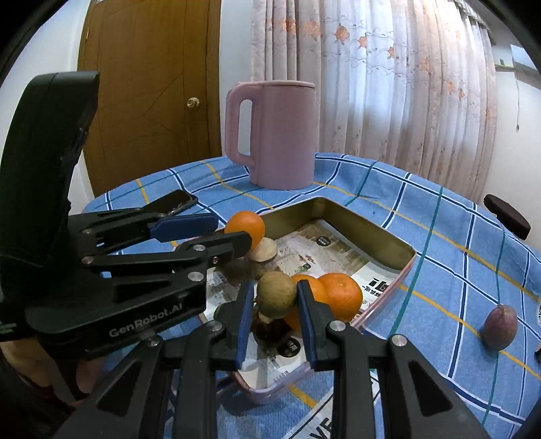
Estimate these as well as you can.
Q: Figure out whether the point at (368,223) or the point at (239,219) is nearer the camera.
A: The point at (239,219).
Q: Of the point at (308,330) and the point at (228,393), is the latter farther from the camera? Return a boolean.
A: True
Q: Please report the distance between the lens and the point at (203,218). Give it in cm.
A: 16.0 cm.
